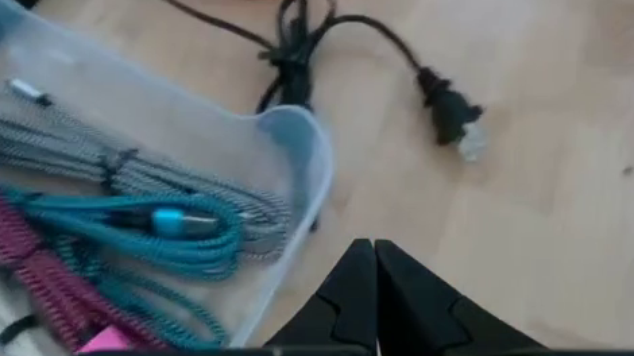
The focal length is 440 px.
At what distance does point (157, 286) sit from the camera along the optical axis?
18.2 centimetres

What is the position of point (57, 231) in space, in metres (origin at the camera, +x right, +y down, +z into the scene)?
(-0.101, 0.021, 0.172)

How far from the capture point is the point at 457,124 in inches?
8.23

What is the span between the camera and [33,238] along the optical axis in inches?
6.01

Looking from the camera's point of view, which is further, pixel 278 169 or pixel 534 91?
pixel 534 91

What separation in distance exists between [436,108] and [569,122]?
7.3cm

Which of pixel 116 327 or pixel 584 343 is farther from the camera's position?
pixel 584 343

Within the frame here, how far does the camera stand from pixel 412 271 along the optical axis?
0.281 ft

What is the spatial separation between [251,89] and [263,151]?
38 millimetres

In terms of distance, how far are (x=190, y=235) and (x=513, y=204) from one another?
0.481ft

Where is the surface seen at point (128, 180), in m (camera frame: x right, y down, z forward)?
(-0.083, 0.001, 0.194)

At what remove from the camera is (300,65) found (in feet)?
0.728

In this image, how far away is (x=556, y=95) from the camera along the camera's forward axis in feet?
0.754

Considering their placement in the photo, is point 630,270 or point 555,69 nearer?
point 630,270

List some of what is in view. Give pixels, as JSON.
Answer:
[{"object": "clear container", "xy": [298, 162]}]

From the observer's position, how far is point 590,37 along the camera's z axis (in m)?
0.246

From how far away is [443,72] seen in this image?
0.237m

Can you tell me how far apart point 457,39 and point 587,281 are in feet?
0.468
